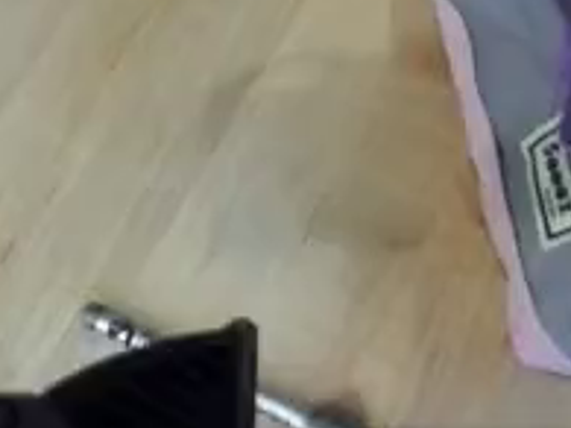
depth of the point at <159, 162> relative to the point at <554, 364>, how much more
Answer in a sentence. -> The offset in depth of the point at <159, 162> relative to the point at <554, 364> is 7.6 centimetres.
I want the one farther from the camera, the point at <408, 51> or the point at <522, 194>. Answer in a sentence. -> Checking the point at <408, 51> against the point at <522, 194>, the farther from the camera turns out to be the point at <408, 51>.
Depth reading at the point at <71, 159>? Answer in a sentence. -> Judging by eye, the point at <71, 159> is 43.6 centimetres from the camera.
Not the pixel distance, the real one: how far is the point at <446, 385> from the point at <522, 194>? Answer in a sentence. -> The actual distance between the point at <446, 385> and the point at <522, 194> is close to 7.7 centimetres.
